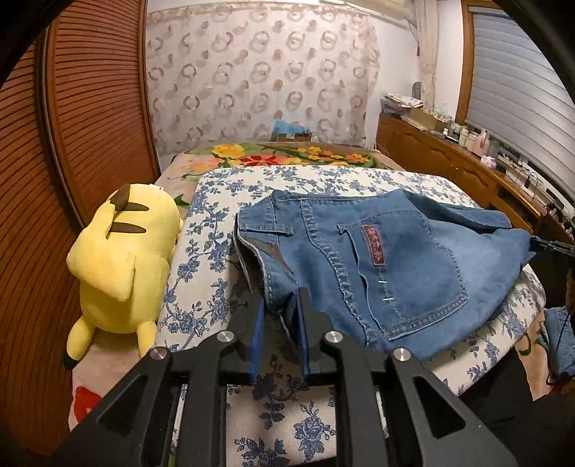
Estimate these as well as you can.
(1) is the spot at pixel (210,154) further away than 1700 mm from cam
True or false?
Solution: False.
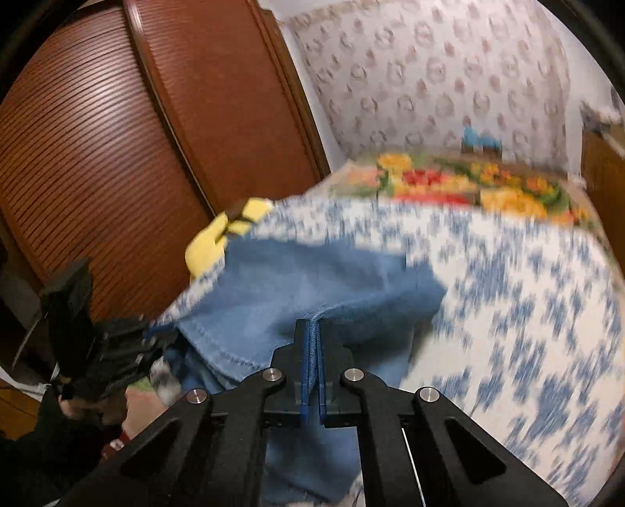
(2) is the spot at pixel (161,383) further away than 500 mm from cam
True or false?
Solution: False.
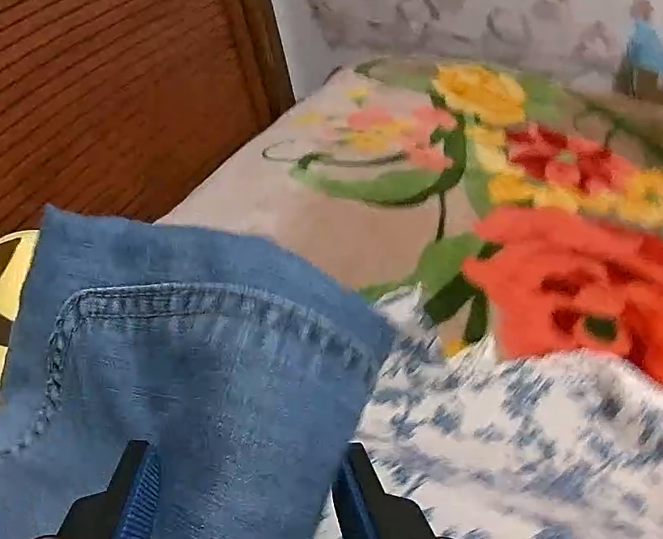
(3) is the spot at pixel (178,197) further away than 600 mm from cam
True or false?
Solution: True.
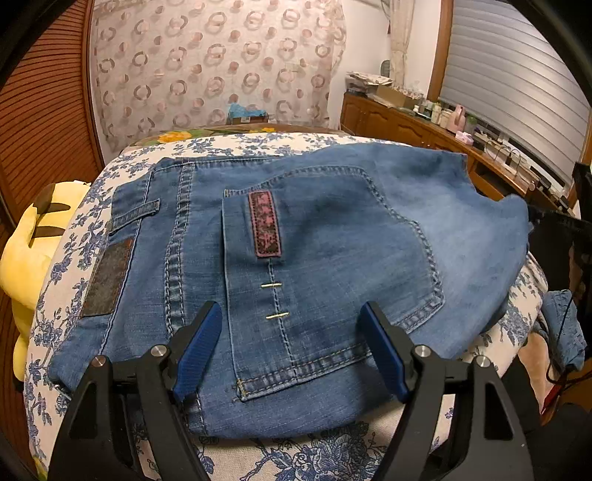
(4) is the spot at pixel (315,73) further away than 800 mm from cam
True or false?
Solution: True.
